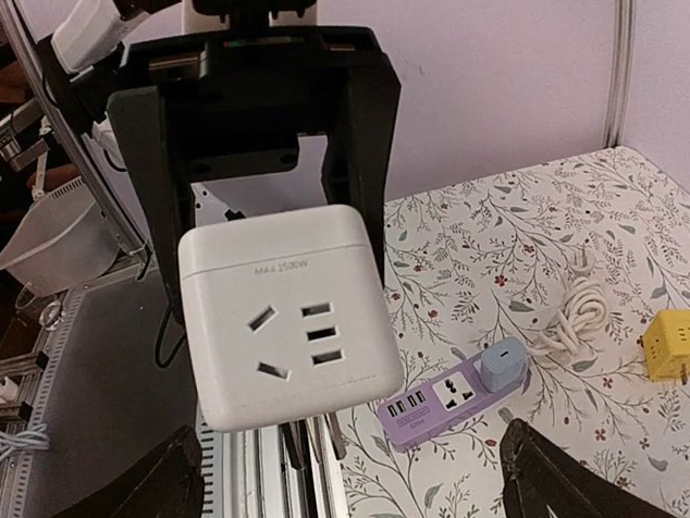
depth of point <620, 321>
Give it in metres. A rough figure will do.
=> 0.37 m
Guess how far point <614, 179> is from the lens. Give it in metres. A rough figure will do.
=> 0.55 m
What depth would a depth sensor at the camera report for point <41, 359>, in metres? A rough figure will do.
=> 0.52 m
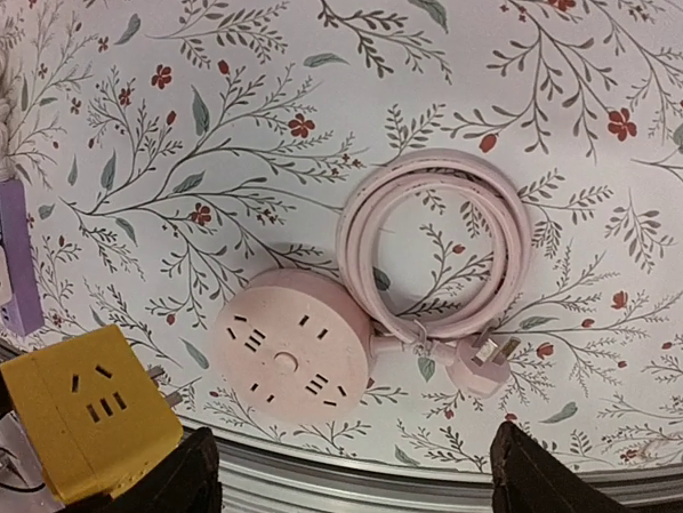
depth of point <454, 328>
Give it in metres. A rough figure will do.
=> 0.21 m
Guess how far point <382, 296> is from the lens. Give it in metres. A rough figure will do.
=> 0.23 m
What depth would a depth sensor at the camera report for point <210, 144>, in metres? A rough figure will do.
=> 0.22 m
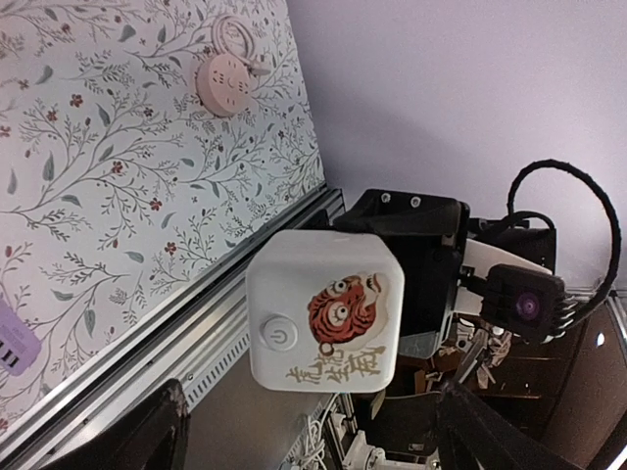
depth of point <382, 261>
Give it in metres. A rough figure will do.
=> 0.11 m
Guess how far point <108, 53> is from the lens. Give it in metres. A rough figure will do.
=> 0.32 m
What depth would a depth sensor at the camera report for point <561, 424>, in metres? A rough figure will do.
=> 3.19 m
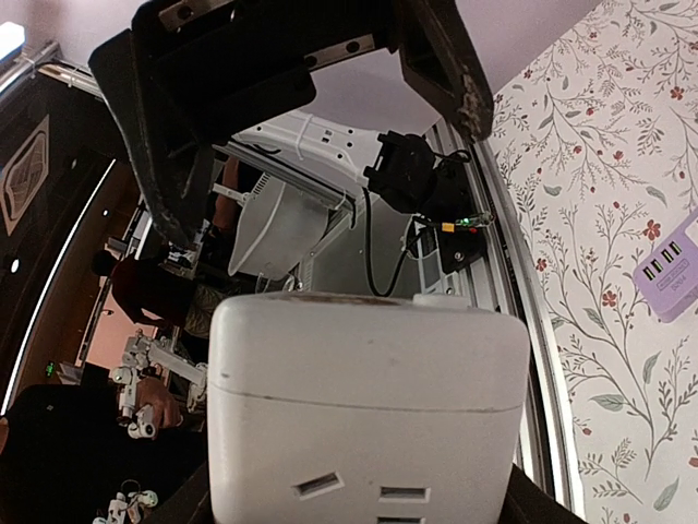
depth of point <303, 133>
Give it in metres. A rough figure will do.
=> 0.44 m
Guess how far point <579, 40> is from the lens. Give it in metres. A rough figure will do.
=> 0.40 m
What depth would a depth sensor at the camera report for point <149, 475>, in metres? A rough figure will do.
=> 0.69 m
